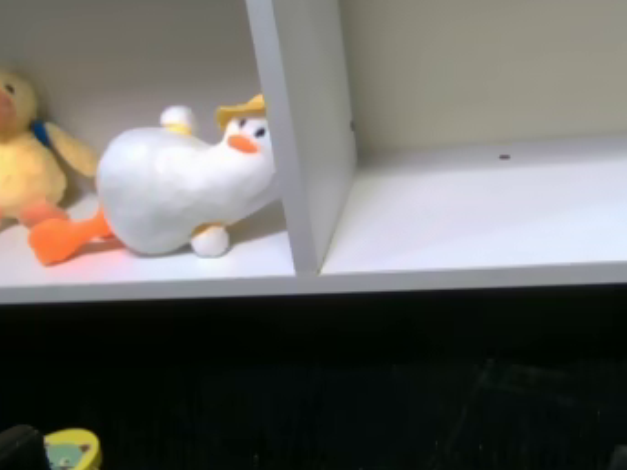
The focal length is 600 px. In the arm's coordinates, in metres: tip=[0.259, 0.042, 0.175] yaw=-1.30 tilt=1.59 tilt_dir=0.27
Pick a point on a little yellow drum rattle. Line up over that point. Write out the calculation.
Little yellow drum rattle: at (71, 445)
Going straight down, the gripper lands: below the picture
Gap right in the picture ≈ -0.182 m
Gap up in the picture ≈ 0.178 m
Picture right, in the arm's axes = (cos(yaw), sin(yaw)) = (cos(-1.30), sin(-1.30)) = (0.267, -0.964)
Picture up, in the arm's axes = (-sin(yaw), cos(yaw)) = (0.964, 0.267)
Move = gap right × picture right + gap up × picture up = -0.182 × (0.267, -0.964) + 0.178 × (0.964, 0.267) = (0.123, 0.223) m
New position = tip + move = (0.259, 0.042) + (0.123, 0.223) = (0.382, 0.265) m
Distance to move = √(0.123² + 0.223²) = 0.255 m
Already lined up (within 0.02 m)? 0.255 ≥ 0.02, so no
